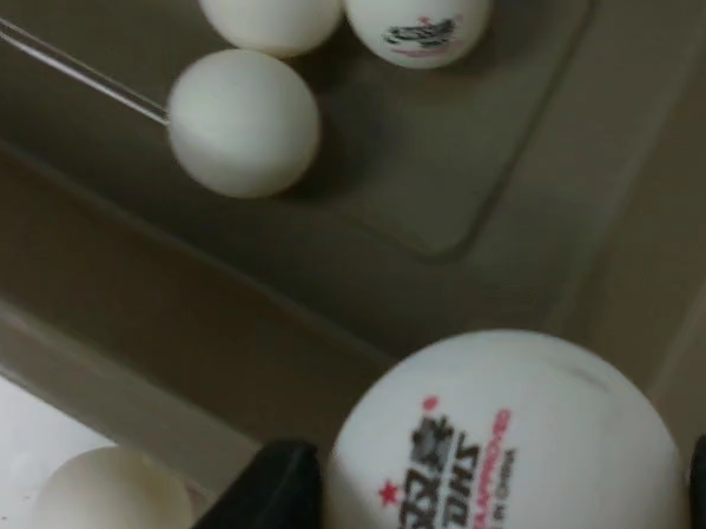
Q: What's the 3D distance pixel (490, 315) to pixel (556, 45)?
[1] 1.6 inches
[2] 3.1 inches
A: [2]
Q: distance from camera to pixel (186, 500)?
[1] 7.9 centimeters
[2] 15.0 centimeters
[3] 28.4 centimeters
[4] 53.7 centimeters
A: [3]
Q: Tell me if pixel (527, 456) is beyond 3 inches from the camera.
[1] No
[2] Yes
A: [2]
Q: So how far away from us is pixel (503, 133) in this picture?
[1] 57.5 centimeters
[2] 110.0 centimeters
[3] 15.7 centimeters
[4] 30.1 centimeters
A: [4]
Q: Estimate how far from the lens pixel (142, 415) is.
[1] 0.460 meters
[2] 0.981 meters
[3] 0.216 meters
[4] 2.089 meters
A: [3]
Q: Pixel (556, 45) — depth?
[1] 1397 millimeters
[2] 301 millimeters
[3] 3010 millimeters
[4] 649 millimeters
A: [2]
